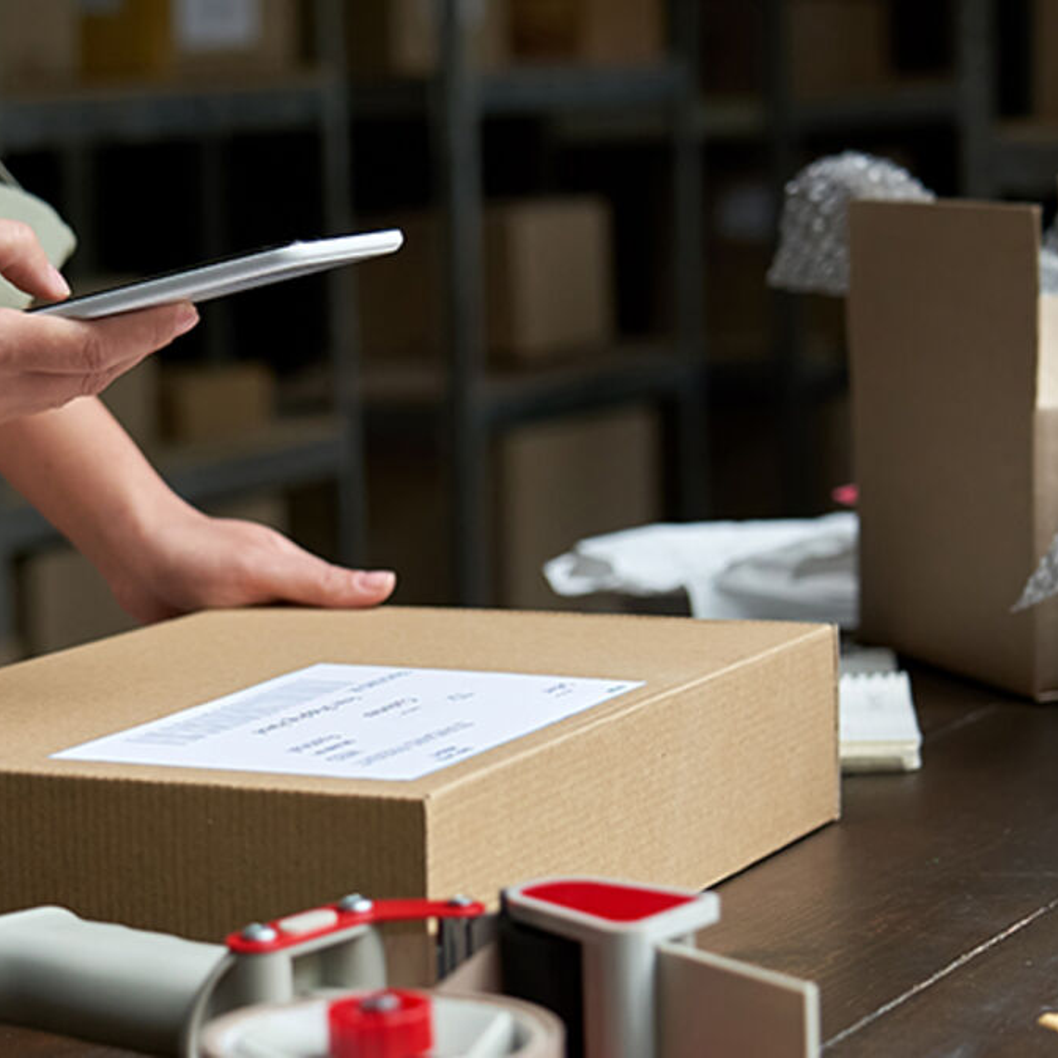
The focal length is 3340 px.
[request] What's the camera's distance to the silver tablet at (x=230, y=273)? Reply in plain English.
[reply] Depth: 125 centimeters.
